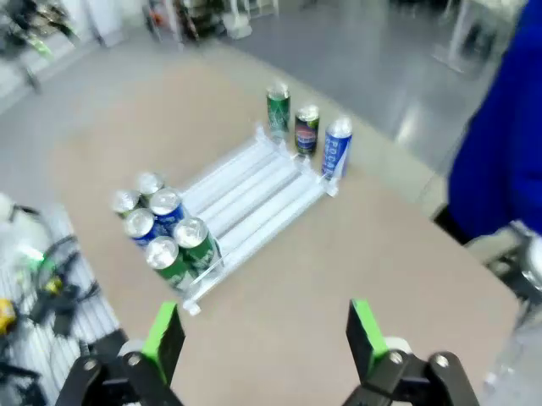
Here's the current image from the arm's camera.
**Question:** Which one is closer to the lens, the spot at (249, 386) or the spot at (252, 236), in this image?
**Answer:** spot at (249, 386)

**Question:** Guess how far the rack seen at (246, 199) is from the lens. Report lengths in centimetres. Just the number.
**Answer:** 63.6

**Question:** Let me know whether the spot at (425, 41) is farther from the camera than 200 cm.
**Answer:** yes

